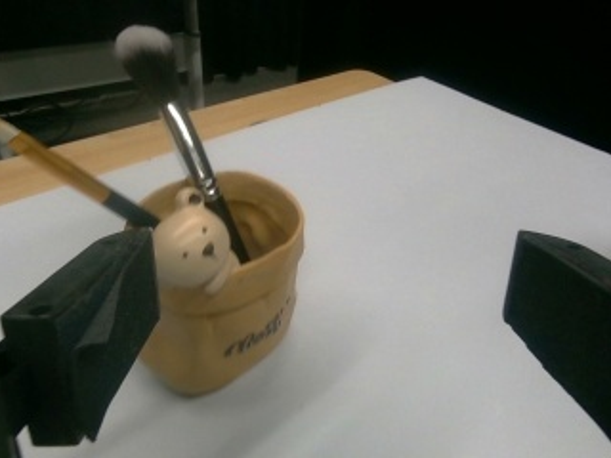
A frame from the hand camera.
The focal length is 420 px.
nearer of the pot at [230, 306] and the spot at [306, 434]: The pot at [230, 306].
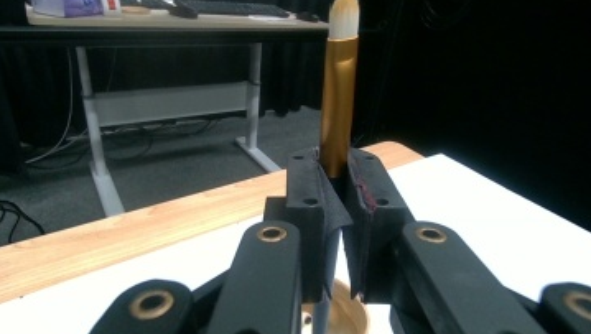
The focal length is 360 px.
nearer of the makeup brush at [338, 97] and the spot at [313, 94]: The makeup brush at [338, 97].
